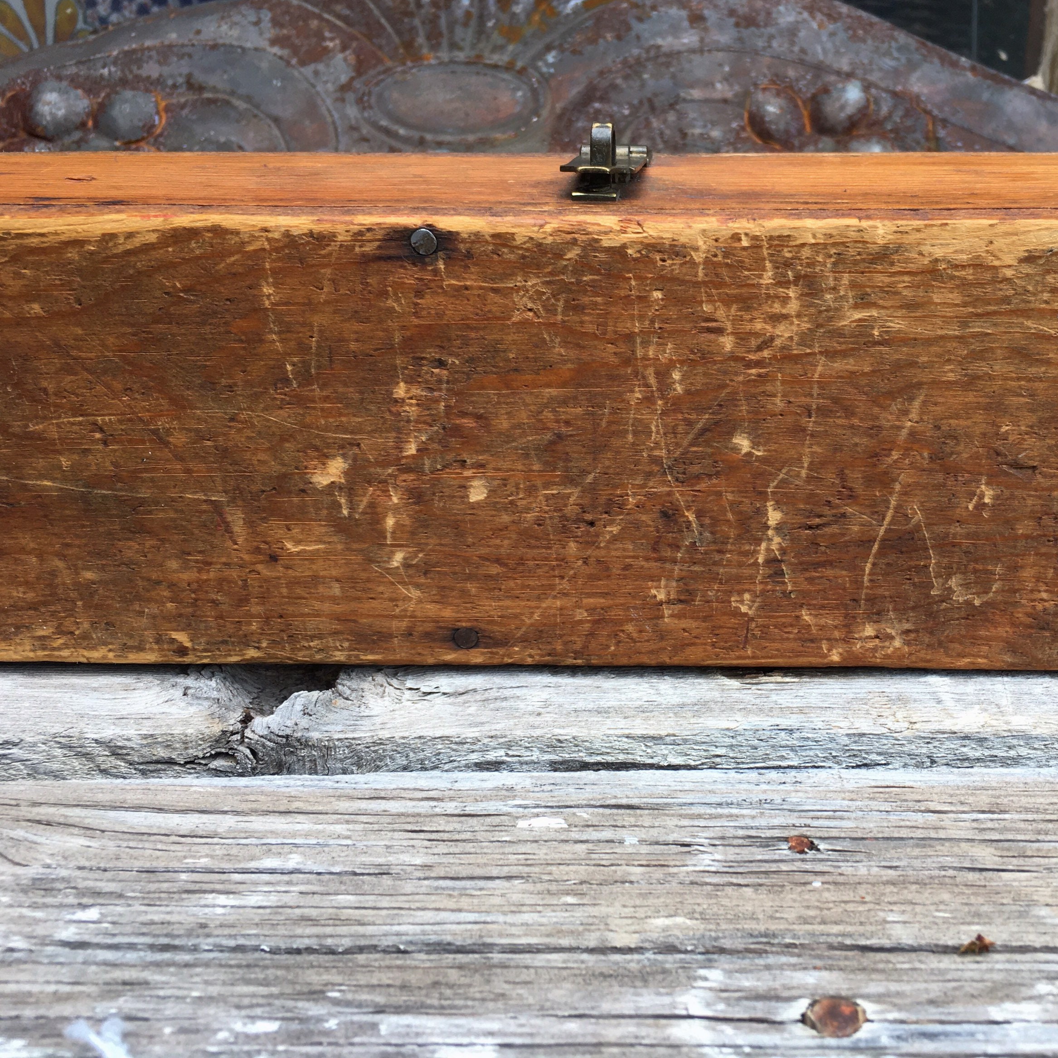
Work out how far the metal clasp is from the camera's viewpoint. Answer in mm. -> 416
